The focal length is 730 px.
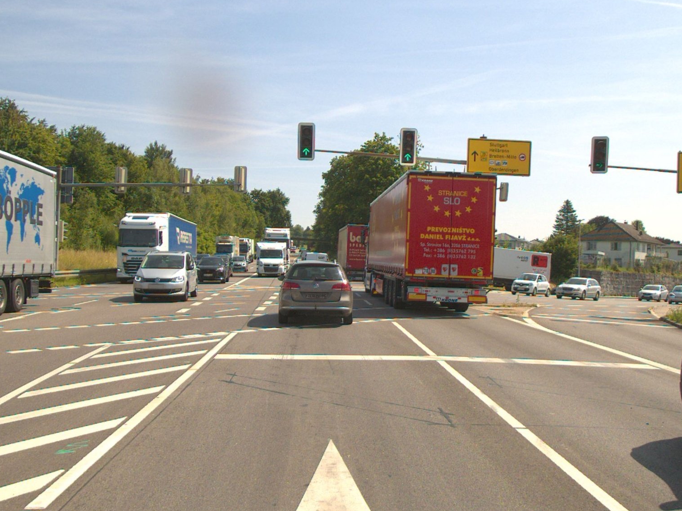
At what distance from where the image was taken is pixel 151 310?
20743mm

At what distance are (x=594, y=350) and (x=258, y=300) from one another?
1458cm

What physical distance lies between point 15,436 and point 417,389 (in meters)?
4.50

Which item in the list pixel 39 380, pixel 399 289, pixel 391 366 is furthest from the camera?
pixel 399 289

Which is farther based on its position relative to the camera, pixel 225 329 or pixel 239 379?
pixel 225 329

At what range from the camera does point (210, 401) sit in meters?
7.77

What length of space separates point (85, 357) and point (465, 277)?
1195cm

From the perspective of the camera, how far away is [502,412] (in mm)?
7403

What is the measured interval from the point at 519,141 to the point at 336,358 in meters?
19.1

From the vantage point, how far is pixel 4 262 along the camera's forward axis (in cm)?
1855

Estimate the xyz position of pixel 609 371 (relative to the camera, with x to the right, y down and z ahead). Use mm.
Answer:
(3948, 1633, 10740)

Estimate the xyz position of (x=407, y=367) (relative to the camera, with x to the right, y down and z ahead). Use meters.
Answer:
(0.96, 1.54, 10.55)

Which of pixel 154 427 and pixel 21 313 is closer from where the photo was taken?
pixel 154 427

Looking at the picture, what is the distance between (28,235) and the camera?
20.4 meters

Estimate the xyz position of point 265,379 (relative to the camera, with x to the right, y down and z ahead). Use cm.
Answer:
(-96, 150, 925)

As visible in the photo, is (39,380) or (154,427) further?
(39,380)

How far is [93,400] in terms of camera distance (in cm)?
808

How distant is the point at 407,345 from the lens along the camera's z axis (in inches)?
515

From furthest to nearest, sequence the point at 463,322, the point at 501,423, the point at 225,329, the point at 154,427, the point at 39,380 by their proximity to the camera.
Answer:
1. the point at 463,322
2. the point at 225,329
3. the point at 39,380
4. the point at 501,423
5. the point at 154,427

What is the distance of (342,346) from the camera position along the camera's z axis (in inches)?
505

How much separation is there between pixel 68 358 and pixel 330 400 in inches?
204

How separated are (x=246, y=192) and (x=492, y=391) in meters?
30.7

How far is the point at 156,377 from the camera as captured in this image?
934 centimetres
